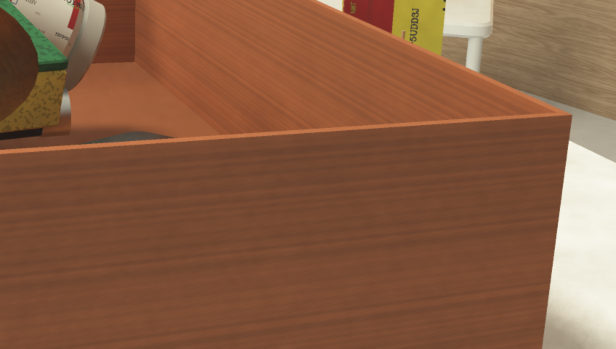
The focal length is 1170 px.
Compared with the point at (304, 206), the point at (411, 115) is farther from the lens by 141 mm.
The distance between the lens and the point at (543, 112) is 447 mm.
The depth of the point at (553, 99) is 3578 mm.
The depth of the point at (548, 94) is 3593 mm.
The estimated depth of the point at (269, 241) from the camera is 402 mm.
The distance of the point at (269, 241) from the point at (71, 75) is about 348 mm.
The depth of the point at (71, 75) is 713 mm.
